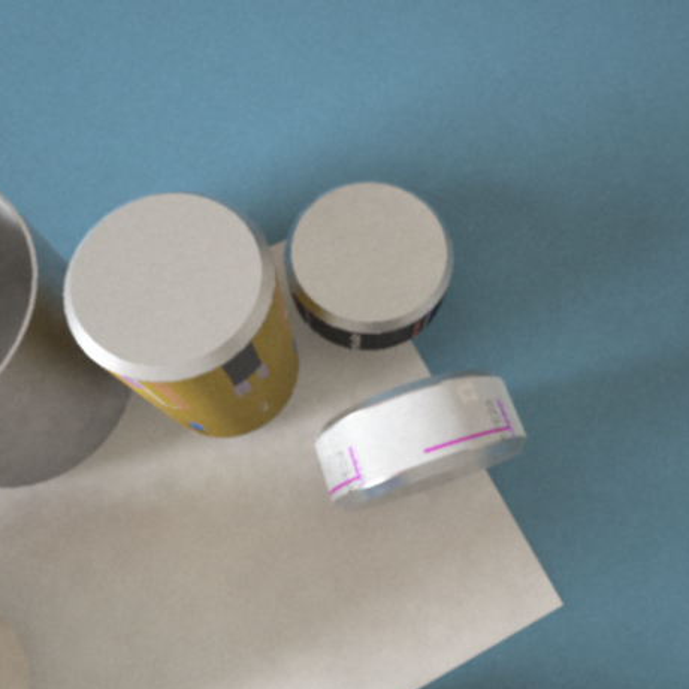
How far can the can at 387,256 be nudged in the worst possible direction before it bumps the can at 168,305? approximately 1 cm
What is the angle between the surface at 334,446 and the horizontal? approximately 58 deg
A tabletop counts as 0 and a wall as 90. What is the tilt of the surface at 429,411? approximately 1 deg
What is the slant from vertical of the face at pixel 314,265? approximately 90 deg
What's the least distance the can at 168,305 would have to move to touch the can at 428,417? approximately 3 cm
